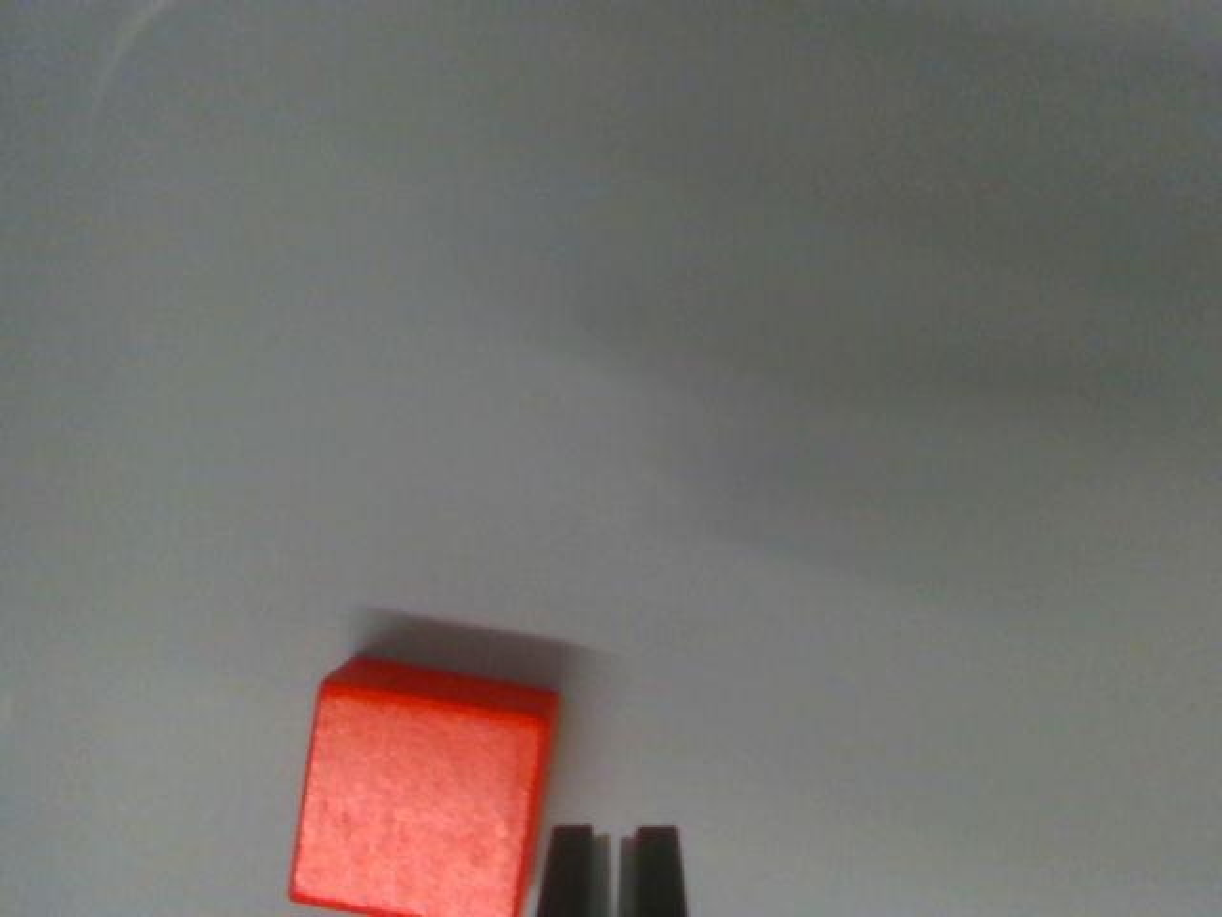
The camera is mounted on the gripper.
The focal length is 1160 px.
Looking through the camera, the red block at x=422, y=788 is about 0.22 metres away.
